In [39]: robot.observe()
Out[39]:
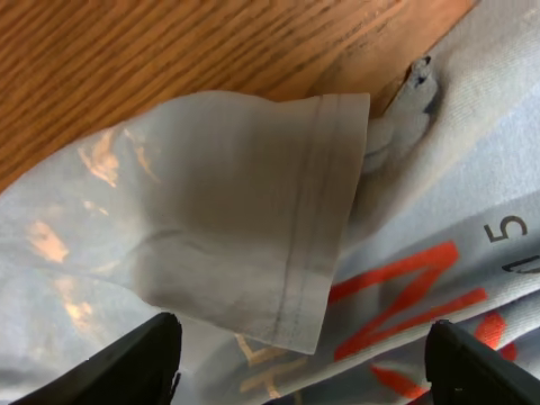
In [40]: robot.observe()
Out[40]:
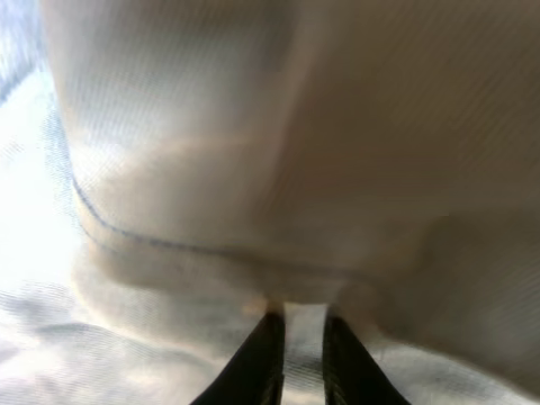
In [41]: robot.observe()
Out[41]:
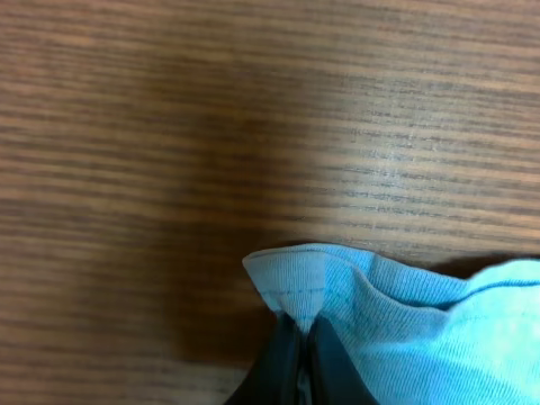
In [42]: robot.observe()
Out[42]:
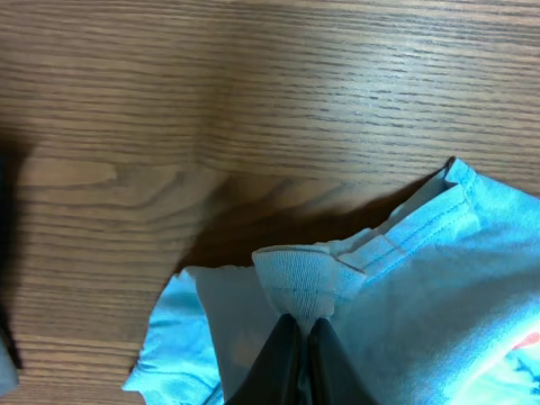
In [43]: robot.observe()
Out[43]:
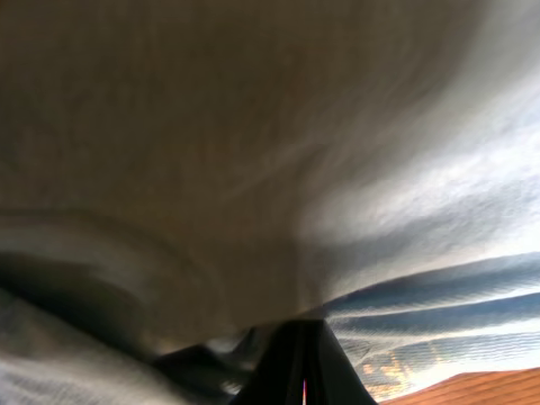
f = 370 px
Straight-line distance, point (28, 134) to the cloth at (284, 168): 1.7 inches.
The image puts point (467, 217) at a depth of 3.1 inches.
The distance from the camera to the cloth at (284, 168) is 2.8 inches.
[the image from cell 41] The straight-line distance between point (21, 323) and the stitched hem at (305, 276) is 3.0 inches.
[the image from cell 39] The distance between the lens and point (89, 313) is 6.9 inches.
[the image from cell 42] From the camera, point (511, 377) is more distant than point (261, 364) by 6.0 inches.
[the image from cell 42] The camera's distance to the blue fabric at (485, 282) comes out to 7.6 inches.
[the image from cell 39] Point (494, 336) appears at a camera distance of 5.2 inches.
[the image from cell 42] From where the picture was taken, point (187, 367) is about 9.7 inches away.
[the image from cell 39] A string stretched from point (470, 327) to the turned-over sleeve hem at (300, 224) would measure 3.1 inches.
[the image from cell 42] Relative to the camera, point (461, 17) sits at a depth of 6.9 inches.
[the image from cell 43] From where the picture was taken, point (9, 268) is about 3.3 inches away.
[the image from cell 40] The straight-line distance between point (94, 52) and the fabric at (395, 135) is 2.6 inches.
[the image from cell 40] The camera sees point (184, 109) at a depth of 3.3 inches.
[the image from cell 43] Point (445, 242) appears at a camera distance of 3.2 inches.
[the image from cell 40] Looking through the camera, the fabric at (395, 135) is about 2.8 inches away.
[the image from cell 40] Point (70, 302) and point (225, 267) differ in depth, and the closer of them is point (225, 267).
